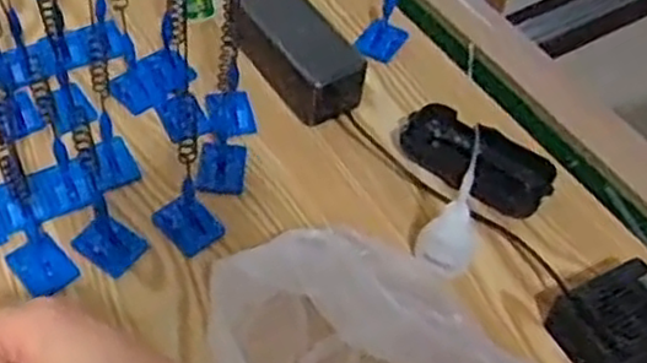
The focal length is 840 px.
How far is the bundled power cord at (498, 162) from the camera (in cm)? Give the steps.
Endpoints: (404, 120), (548, 196)
Physical size ≈ 12.2 cm
Size in the image = √((548 − 404)² + (196 − 120)²) = 163 px
Distance = focal length × physical size ÷ size in the image = 840 × 12.2 ÷ 163 = 62.9 cm
